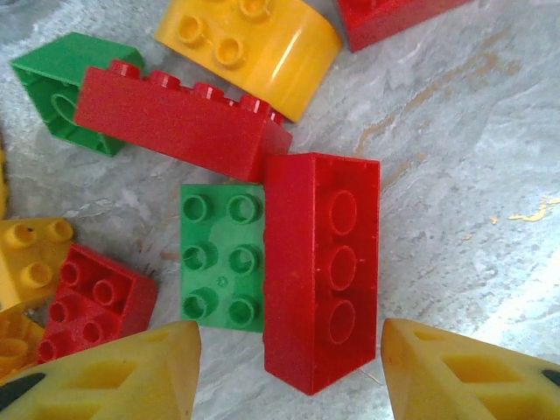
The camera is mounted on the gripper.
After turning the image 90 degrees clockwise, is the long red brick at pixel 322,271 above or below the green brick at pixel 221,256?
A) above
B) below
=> B)
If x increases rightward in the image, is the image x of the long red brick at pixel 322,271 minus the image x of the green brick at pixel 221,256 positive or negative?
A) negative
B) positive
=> B)
